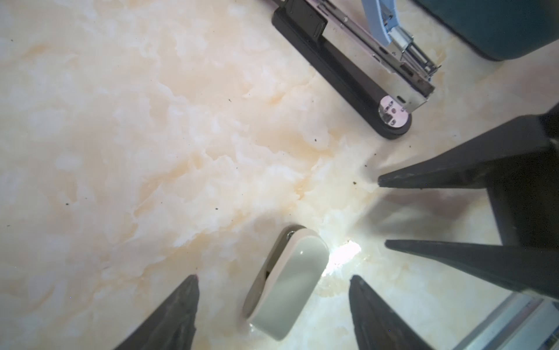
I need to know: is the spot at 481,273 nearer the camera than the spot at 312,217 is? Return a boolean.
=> true
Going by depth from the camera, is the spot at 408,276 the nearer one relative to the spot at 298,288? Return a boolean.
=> false
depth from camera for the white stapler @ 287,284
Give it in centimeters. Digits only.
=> 11
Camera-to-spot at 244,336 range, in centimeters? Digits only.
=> 13
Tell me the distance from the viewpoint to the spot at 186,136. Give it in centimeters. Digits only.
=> 15
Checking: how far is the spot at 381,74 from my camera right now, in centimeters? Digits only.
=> 15
